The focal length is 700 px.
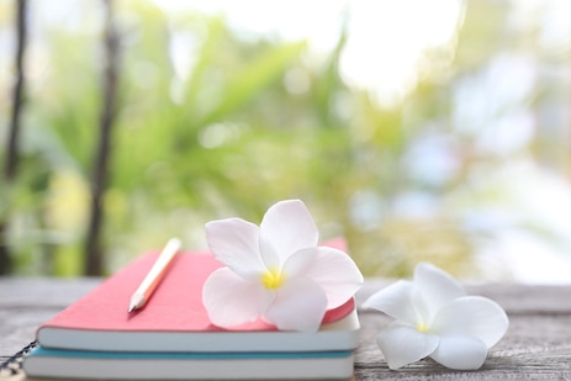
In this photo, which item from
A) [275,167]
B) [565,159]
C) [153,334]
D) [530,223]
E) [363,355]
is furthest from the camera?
[565,159]

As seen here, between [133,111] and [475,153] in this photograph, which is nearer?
[133,111]

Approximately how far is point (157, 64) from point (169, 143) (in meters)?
0.20

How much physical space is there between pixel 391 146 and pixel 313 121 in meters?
0.21

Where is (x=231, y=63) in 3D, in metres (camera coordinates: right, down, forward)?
(-0.13, -0.30, 1.65)

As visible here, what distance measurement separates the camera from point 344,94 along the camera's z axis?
1.76m

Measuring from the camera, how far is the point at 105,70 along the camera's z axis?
3.77ft

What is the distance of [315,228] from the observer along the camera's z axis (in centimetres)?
47

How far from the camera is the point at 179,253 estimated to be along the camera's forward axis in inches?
27.2

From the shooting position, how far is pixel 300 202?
1.51 feet

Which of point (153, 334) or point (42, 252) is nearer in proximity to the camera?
point (153, 334)

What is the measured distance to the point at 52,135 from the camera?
133 cm

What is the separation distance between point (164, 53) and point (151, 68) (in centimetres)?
22

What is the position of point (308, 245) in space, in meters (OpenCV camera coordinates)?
(0.02, 0.04, 0.47)

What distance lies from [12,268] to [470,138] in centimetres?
118

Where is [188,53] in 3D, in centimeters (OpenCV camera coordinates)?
(-22, -31, 162)

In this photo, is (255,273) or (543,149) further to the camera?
(543,149)

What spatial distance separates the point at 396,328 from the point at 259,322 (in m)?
0.11

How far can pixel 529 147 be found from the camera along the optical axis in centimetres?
182

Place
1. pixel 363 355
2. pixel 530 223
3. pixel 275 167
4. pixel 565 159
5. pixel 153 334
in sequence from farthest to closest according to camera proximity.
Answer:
pixel 565 159, pixel 530 223, pixel 275 167, pixel 363 355, pixel 153 334

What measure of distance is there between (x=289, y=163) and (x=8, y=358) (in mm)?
932

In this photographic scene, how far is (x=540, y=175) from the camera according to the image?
16.0 feet

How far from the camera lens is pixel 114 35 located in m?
1.13
